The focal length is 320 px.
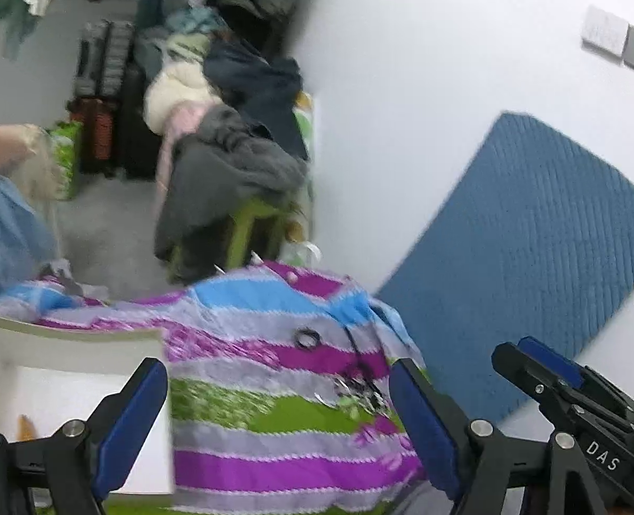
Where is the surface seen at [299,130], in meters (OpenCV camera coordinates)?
(-0.051, -0.440, 1.068)

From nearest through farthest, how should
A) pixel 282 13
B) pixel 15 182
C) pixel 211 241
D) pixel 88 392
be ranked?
pixel 88 392 < pixel 15 182 < pixel 211 241 < pixel 282 13

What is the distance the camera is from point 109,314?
1.286 ft

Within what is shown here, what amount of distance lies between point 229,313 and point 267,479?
0.27 m

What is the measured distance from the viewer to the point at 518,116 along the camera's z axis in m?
0.43

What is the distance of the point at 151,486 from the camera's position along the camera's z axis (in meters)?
0.26

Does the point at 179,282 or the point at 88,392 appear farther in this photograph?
the point at 179,282

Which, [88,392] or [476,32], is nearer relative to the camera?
[88,392]

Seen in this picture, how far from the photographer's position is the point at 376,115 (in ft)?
2.61

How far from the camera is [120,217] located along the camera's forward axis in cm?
125.7

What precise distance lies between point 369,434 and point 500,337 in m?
0.24

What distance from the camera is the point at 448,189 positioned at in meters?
0.58

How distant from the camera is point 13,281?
408 millimetres

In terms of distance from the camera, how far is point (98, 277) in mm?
964

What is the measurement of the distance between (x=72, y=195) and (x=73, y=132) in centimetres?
31.9

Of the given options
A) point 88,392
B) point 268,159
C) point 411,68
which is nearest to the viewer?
point 88,392

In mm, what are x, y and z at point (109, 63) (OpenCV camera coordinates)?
(-944, -952, 1104)

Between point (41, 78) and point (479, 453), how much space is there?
256.2cm

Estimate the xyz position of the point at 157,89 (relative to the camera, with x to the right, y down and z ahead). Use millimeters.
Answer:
(-649, -725, 1120)

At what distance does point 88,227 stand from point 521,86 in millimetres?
1515

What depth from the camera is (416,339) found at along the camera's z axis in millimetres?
556

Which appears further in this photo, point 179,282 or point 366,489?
point 179,282

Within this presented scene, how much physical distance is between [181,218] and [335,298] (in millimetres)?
543
